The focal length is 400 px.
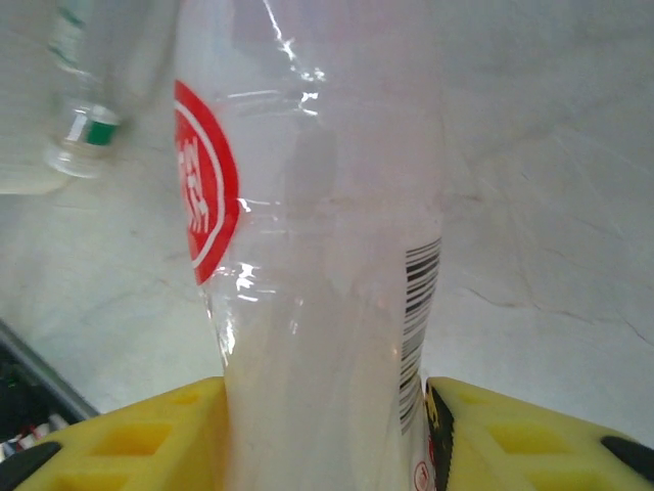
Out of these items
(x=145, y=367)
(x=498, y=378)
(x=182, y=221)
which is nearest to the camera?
(x=498, y=378)

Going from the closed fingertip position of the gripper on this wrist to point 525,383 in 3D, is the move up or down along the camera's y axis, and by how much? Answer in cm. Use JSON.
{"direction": "down", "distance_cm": 3.0}

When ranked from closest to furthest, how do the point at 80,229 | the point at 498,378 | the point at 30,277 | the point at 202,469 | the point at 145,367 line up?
the point at 202,469 → the point at 498,378 → the point at 145,367 → the point at 80,229 → the point at 30,277

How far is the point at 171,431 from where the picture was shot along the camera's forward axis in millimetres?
68

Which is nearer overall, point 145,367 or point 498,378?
point 498,378

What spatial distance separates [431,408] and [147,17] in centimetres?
34.9

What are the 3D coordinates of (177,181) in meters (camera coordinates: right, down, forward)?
(-0.109, -0.049, 0.301)

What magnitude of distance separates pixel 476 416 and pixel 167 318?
28.7 centimetres

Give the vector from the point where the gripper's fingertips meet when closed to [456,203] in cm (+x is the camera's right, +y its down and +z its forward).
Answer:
(6.6, -5.7, 11.0)

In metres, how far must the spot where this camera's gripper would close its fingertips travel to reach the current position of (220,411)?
0.025

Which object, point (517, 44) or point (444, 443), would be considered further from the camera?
point (517, 44)

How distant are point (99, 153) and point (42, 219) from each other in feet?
0.476

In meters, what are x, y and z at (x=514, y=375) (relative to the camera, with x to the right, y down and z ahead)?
(0.093, 0.062, 0.192)

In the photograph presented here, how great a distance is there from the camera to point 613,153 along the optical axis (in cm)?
16.9

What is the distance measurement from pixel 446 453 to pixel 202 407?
1.89 inches

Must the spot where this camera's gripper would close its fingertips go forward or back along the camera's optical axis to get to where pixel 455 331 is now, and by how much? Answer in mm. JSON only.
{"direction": "forward", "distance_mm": 112}

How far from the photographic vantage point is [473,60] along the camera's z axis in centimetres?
19.5

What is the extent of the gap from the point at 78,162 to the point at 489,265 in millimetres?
298

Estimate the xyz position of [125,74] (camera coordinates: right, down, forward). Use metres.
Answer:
(-0.160, -0.140, 0.324)

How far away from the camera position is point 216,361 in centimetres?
28.9

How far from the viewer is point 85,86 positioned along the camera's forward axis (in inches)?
10.96

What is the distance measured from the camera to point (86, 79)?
27.6cm

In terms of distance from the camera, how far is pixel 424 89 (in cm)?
20.5

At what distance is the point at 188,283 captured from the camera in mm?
300

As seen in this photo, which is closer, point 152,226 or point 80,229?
point 152,226

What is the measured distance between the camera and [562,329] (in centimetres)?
18.1

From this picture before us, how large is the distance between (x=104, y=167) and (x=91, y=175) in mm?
18
